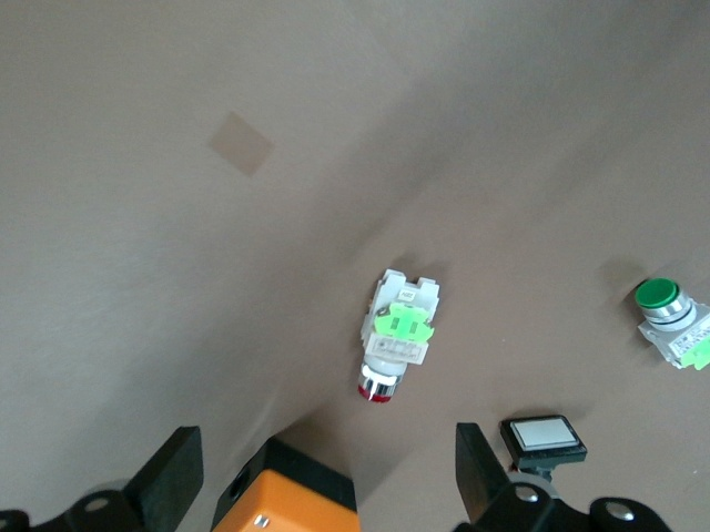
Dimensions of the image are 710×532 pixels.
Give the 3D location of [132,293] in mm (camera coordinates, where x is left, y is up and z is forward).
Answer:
(133, -13, 252)

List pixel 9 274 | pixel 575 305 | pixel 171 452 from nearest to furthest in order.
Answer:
pixel 171 452 < pixel 9 274 < pixel 575 305

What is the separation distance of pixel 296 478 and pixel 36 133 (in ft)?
0.816

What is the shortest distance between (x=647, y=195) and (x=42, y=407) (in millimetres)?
405

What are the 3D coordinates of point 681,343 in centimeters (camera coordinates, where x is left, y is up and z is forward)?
(-21.0, -4.7, 27.7)

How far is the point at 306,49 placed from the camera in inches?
8.81

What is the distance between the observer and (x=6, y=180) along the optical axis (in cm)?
22.6

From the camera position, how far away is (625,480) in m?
0.345

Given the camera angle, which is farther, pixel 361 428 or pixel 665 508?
pixel 665 508

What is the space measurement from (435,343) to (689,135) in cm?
20.2

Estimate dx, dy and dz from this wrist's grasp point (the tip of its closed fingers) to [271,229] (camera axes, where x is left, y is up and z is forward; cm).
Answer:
(4.0, 8.6, 8.7)

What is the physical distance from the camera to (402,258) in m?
0.266

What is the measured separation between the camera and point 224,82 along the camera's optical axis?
0.224m

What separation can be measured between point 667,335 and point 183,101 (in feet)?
1.078

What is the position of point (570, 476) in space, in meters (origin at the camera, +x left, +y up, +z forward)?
(-0.168, -0.163, 0.337)

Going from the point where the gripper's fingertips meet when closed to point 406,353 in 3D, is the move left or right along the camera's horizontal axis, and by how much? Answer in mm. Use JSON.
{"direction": "right", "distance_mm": 39}

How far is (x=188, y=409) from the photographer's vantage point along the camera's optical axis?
11.03 inches

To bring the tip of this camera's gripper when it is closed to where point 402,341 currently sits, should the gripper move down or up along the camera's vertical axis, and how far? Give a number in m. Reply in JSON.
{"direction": "up", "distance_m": 0.020}

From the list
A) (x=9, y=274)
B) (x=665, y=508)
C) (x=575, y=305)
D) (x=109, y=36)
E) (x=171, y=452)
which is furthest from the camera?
(x=665, y=508)

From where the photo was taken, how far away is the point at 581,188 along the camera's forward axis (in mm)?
265

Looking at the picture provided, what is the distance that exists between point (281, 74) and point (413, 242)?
0.120m

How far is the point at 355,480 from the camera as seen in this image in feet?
1.030

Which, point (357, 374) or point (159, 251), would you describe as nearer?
point (159, 251)

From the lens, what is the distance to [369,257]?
263mm

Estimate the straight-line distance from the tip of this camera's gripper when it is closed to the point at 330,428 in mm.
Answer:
142

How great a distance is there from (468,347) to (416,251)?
8.0cm

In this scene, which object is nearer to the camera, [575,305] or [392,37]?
[392,37]
